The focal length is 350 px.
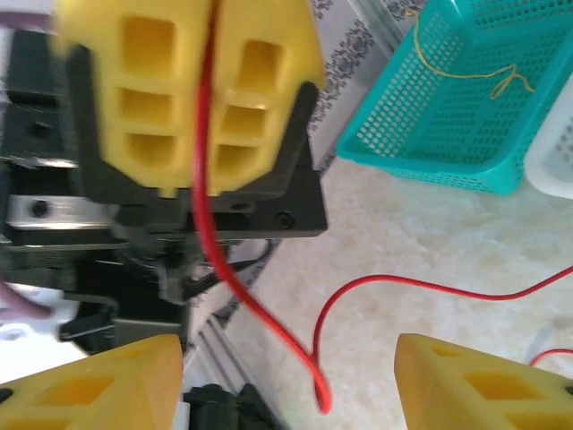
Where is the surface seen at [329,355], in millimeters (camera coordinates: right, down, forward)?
(60, 188, 485)

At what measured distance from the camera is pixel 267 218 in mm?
118

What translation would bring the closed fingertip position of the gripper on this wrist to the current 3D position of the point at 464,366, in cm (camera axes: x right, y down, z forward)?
(3.6, -0.5, -2.1)

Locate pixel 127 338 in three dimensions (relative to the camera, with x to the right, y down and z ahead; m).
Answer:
(-0.090, 0.068, 0.199)

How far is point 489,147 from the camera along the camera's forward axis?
467 mm

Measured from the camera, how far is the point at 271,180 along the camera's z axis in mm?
93

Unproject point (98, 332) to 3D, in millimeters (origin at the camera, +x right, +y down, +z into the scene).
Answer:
(-111, 67, 205)

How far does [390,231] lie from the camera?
52.2 cm

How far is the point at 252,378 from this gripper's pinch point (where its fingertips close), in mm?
523

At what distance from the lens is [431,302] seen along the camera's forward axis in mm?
421

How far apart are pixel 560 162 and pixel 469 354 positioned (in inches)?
12.77

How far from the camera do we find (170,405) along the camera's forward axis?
86 millimetres

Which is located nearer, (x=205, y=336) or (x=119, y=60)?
(x=119, y=60)

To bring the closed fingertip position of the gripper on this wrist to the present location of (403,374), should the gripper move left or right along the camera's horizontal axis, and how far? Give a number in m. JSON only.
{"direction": "right", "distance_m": 0.029}

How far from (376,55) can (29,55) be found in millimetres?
818

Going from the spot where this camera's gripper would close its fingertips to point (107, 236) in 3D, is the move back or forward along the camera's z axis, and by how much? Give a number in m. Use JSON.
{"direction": "forward", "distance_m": 0.020}

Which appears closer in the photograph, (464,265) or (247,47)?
(247,47)

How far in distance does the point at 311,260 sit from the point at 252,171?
1.758ft

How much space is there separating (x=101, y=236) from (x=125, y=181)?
40 millimetres

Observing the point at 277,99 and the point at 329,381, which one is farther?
the point at 329,381

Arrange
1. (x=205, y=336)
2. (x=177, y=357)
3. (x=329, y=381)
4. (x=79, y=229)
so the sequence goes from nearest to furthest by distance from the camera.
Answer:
(x=177, y=357), (x=79, y=229), (x=329, y=381), (x=205, y=336)

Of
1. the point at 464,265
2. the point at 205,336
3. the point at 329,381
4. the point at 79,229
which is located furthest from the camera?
the point at 205,336

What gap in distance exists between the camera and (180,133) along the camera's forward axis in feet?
0.246

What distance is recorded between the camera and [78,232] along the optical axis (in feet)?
0.361

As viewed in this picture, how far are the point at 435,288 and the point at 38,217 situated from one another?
41.8cm

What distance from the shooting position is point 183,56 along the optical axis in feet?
0.207

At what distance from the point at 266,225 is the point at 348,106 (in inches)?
29.32
